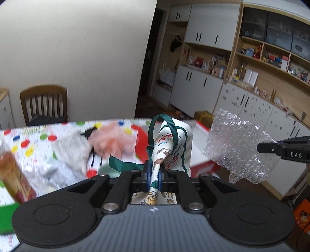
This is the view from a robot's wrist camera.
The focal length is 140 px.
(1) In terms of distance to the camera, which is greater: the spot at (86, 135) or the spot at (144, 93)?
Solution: The spot at (144, 93) lies farther out.
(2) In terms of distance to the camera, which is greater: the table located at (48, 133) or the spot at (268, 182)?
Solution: The spot at (268, 182) lies farther out.
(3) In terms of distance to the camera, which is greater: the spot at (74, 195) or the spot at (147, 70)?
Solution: The spot at (147, 70) lies farther out.
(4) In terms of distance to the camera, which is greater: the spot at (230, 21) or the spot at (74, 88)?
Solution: The spot at (230, 21) lies farther out.
